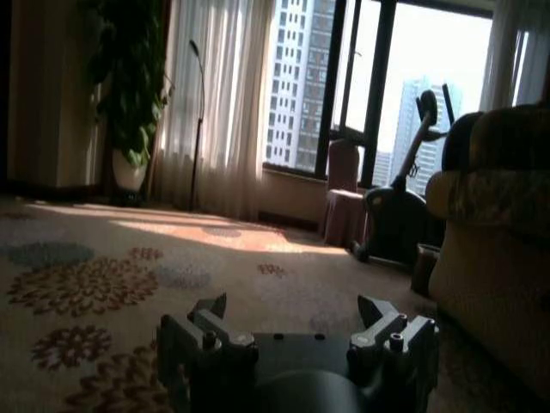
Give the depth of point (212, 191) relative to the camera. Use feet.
11.0 feet.
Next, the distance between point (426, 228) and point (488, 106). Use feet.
5.3 feet.
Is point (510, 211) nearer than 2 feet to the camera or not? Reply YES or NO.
NO.
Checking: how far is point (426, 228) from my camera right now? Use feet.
8.4 feet.
